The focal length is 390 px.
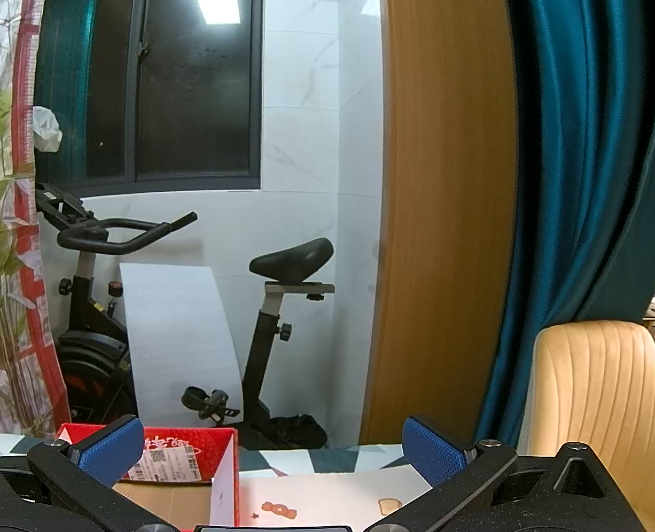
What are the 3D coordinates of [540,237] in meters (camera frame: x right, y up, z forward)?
(0.481, 0.079, 0.811)

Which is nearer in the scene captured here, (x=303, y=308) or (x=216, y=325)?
(x=216, y=325)

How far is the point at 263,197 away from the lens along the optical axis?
139.6 centimetres

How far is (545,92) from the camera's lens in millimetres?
732

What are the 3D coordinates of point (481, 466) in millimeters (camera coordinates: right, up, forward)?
(36, -42, 76)

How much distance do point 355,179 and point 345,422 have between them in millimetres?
750

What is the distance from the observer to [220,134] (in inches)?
57.44

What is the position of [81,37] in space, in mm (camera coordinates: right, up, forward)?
(-1033, 1093, 1332)

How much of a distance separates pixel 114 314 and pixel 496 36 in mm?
1326

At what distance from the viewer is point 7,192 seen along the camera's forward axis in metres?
0.74

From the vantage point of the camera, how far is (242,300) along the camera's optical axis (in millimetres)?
1433

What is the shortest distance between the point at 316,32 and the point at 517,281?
108.8 centimetres

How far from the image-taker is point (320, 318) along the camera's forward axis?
150.3 centimetres

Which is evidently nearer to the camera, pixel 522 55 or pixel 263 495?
pixel 263 495

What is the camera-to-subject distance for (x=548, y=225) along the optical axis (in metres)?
0.78

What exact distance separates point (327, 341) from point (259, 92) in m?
0.97

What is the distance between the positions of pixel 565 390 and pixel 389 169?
54.7cm

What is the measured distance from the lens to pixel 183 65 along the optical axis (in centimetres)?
139.5

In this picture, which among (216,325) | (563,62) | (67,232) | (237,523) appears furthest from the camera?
(216,325)

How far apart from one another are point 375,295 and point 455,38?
0.64 meters

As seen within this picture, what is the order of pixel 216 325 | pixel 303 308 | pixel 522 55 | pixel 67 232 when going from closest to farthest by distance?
pixel 522 55
pixel 67 232
pixel 216 325
pixel 303 308

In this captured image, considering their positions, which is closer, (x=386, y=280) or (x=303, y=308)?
(x=386, y=280)

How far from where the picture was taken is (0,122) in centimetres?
67.8
